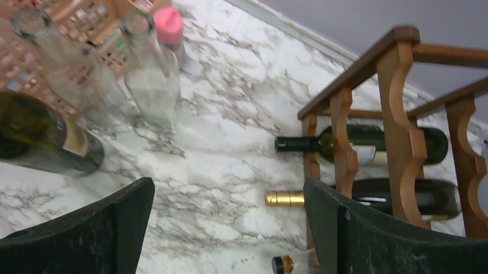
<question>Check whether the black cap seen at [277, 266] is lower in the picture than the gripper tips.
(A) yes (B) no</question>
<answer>A</answer>
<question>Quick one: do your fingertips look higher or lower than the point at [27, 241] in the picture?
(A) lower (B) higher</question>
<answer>B</answer>
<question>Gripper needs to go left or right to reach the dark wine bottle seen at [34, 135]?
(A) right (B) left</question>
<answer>B</answer>
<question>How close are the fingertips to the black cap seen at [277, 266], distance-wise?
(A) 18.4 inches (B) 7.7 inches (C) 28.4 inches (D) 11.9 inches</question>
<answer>D</answer>
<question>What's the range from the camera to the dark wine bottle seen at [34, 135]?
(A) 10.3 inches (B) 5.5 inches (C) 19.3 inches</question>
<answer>A</answer>
